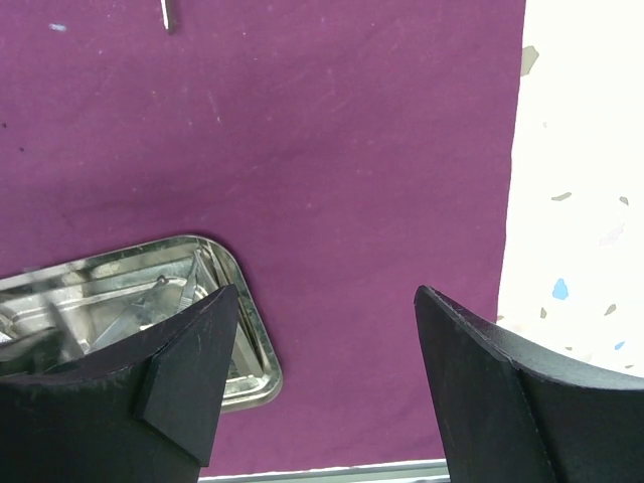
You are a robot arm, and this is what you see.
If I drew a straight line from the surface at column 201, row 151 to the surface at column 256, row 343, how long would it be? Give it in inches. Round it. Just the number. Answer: 6
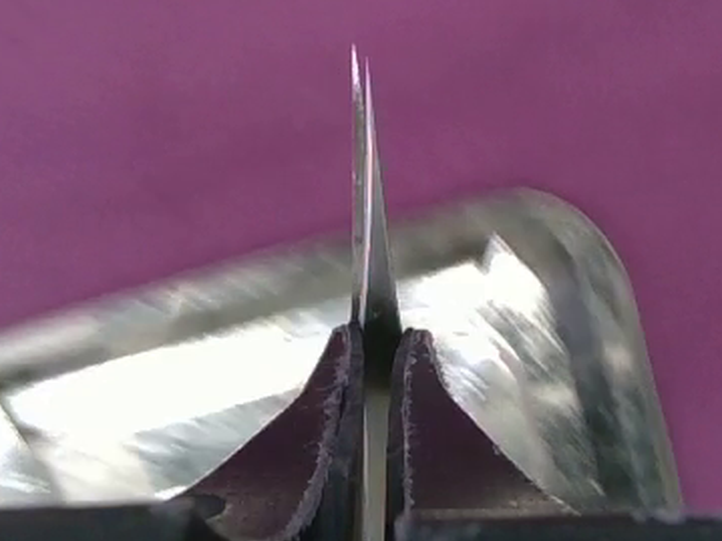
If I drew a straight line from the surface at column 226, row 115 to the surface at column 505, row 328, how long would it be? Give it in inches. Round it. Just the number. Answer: 4
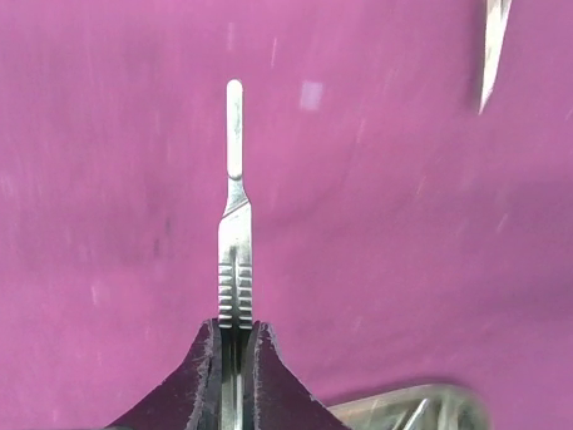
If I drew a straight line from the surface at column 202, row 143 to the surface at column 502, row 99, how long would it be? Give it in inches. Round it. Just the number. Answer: 5
